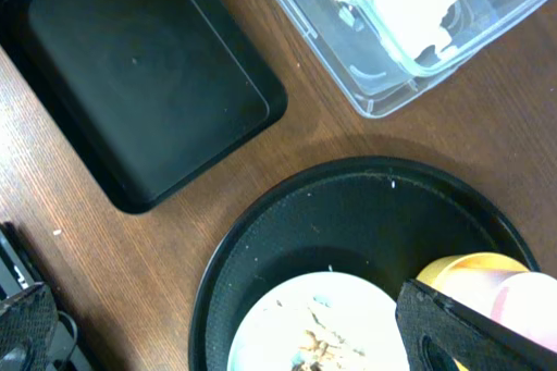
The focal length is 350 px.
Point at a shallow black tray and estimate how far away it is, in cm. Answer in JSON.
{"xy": [367, 217], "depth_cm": 36.5}
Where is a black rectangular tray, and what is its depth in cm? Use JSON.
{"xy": [155, 83], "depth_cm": 35.7}
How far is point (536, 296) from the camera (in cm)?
28.2
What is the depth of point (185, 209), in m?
0.35
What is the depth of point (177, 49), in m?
0.36
